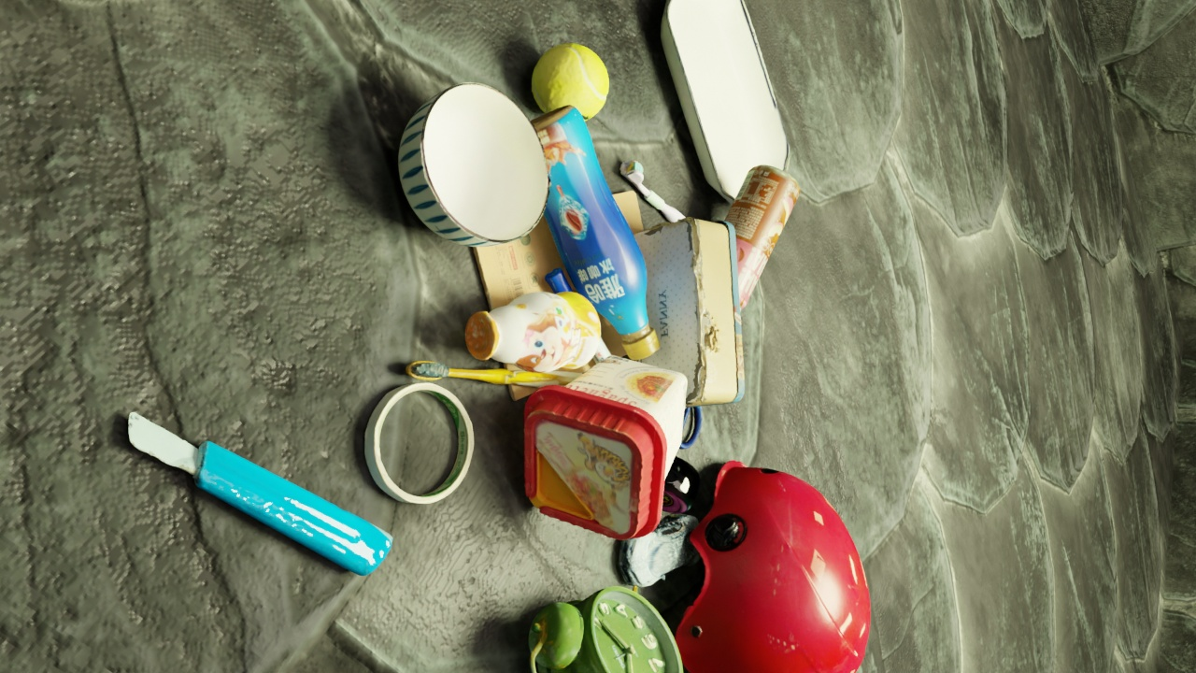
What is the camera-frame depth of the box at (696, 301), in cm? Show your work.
Edges: (686, 217), (700, 405)
Physical span across the line of sight ~ 17.1 cm
Span in pixels = sqrt((700 - 686)**2 + (405 - 217)**2) = 189 px
Focal length ~ 860 px
Distance = focal length * physical span / span in pixels = 860 * 17.1 / 189 = 77.8 cm
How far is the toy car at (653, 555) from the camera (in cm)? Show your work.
Edges: (618, 568), (698, 521)
Physical span across the line of sight ~ 8.5 cm
Span in pixels = sqrt((698 - 618)**2 + (568 - 521)**2) = 93 px
Distance = focal length * physical span / span in pixels = 860 * 8.5 / 93 = 78.6 cm
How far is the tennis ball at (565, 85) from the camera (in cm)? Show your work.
Edges: (531, 80), (610, 80)
Physical span across the line of sight ~ 6.7 cm
Span in pixels = 610 - 531 = 79 px
Distance = focal length * physical span / span in pixels = 860 * 6.7 / 79 = 72.9 cm
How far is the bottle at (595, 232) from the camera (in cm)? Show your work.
Edges: (541, 115), (645, 357)
Physical span across the line of sight ~ 22.1 cm
Span in pixels = sqrt((645 - 541)**2 + (357 - 115)**2) = 263 px
Distance = focal length * physical span / span in pixels = 860 * 22.1 / 263 = 72.3 cm
